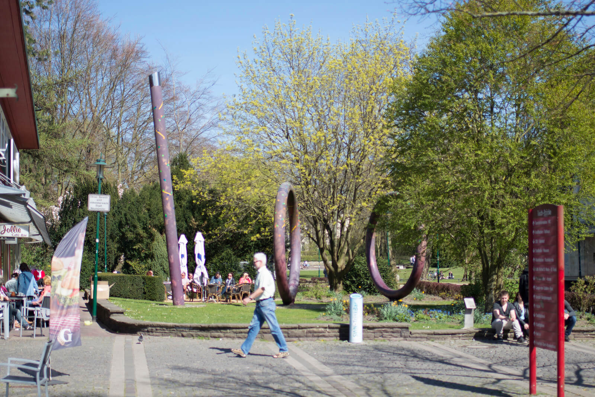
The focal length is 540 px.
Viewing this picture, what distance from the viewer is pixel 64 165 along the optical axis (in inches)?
1059

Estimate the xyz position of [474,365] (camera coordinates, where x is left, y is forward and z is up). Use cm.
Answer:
(-271, 825, -256)

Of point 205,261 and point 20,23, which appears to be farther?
point 205,261

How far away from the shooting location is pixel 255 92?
80.2ft

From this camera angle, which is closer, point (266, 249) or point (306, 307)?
point (306, 307)

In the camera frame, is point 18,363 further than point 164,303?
No

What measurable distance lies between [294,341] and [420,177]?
688 cm

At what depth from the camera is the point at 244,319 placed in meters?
13.5

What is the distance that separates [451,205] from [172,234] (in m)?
8.80

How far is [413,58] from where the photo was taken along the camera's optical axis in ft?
81.4

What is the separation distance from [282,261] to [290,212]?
272 centimetres

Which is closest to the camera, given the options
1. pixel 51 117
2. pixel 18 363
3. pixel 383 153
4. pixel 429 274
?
pixel 18 363

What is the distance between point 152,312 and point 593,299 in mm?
11859

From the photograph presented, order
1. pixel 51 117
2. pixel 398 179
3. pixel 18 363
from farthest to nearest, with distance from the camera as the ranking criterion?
1. pixel 51 117
2. pixel 398 179
3. pixel 18 363

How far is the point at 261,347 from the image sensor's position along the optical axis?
380 inches

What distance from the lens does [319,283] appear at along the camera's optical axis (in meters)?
29.8

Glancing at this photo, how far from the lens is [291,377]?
284 inches

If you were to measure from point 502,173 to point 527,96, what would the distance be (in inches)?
87.3

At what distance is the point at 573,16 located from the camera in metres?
5.80

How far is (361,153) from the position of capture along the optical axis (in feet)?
76.0

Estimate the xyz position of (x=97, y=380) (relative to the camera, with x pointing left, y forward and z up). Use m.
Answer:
(2.55, 6.86, -2.32)

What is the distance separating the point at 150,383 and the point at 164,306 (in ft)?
37.0

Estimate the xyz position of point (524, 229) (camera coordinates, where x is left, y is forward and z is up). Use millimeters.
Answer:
(-5661, 13438, -774)
